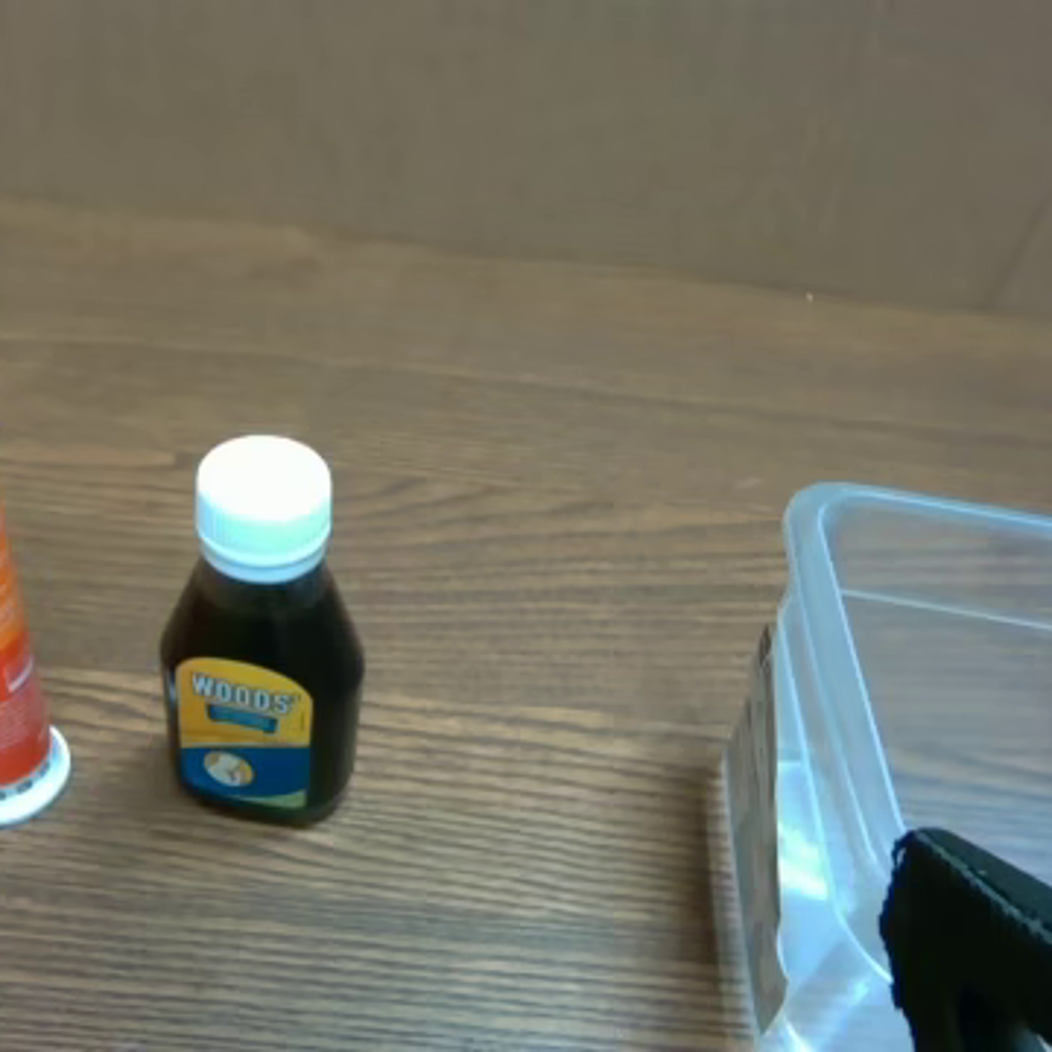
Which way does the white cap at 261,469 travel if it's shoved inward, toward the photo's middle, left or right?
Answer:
Right
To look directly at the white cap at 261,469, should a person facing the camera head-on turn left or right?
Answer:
Right
